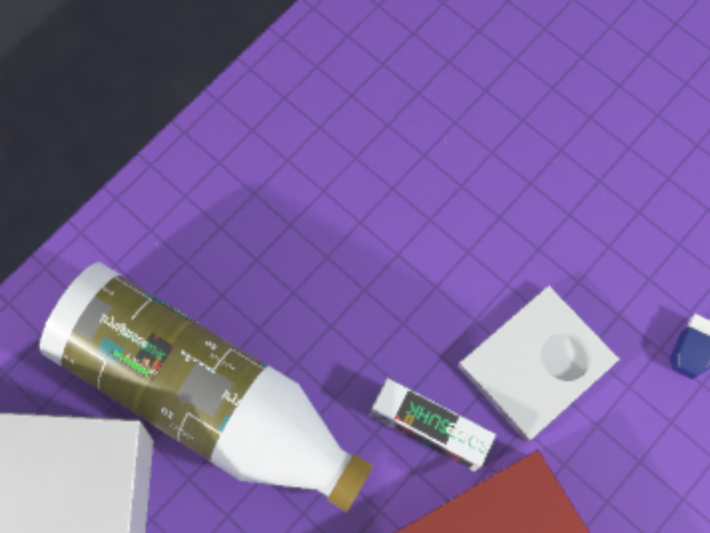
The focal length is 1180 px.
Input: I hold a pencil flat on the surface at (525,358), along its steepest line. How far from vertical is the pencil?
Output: around 90 deg
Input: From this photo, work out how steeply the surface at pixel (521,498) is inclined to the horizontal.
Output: around 0 deg
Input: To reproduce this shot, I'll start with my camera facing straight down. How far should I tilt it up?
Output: around 17 deg
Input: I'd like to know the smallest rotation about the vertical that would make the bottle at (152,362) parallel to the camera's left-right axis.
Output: around 31 deg
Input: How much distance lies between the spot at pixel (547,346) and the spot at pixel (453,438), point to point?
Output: around 4in
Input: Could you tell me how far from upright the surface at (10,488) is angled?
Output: around 90 deg
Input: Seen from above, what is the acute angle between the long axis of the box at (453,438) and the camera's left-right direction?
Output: around 27 deg
